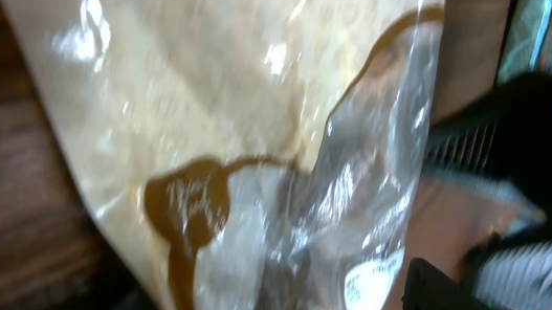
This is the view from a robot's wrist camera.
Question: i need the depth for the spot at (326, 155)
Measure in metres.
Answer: 0.105

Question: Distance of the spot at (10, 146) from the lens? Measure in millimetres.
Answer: 64

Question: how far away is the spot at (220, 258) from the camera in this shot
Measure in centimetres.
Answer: 8.7

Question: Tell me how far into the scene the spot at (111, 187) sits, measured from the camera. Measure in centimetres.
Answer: 7.2

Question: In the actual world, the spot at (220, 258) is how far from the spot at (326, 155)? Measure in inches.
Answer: 1.7

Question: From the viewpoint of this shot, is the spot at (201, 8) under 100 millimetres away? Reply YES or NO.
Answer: YES

